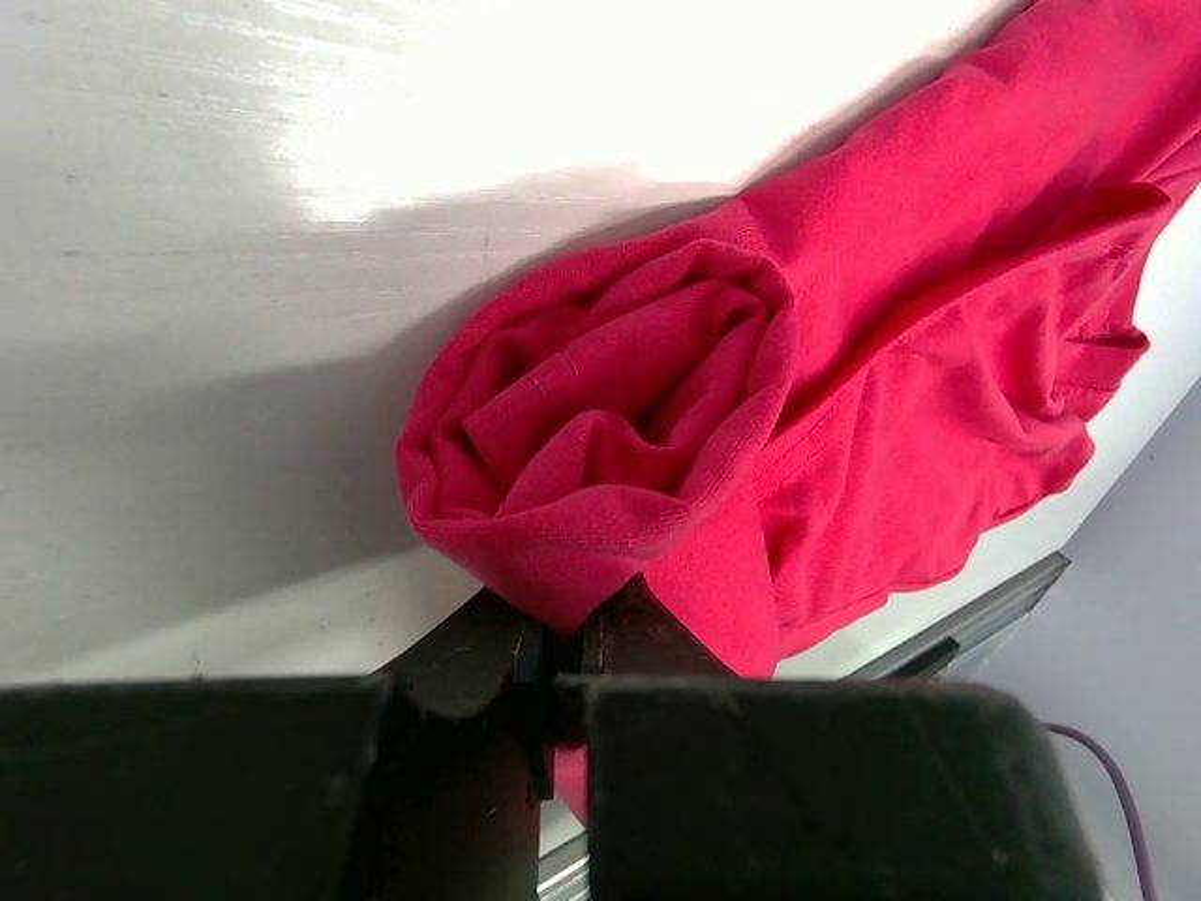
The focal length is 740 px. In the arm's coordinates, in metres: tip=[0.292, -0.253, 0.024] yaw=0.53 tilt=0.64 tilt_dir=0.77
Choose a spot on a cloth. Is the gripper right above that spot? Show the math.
Cloth: at (774, 404)
Spot straight below the gripper: (540, 501)
Gap right in the picture ~ 0.030 m
Gap up in the picture ~ 0.033 m
Picture right, in the arm's axes = (cos(yaw), sin(yaw)) = (cos(0.53), sin(0.53)) = (0.863, 0.506)
Picture up, in the arm's axes = (-sin(yaw), cos(yaw)) = (-0.506, 0.863)
Move = gap right * picture right + gap up * picture up = 0.030 * (0.863, 0.506) + 0.033 * (-0.506, 0.863) = (0.009, 0.044) m
Goal = tip + move = (0.292, -0.253) + (0.009, 0.044) = (0.301, -0.209) m
Distance to move = sqrt(0.009**2 + 0.044**2) = 0.045 m
Lined up (within 0.02 m)? 0.045 >= 0.02, so no
